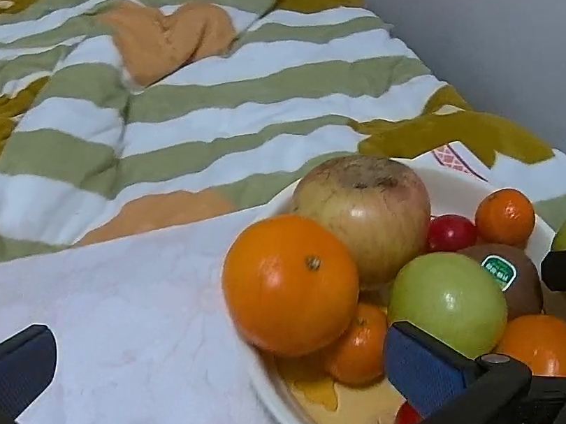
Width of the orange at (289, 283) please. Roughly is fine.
~6 centimeters.
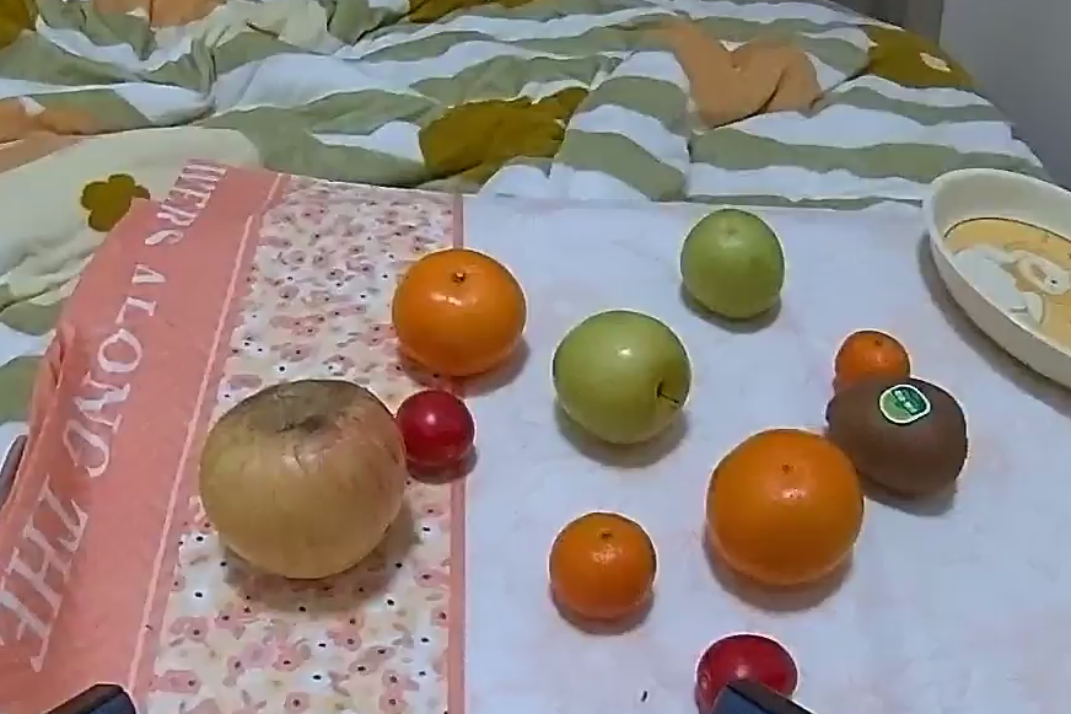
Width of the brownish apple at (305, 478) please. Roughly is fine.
~7 centimeters.
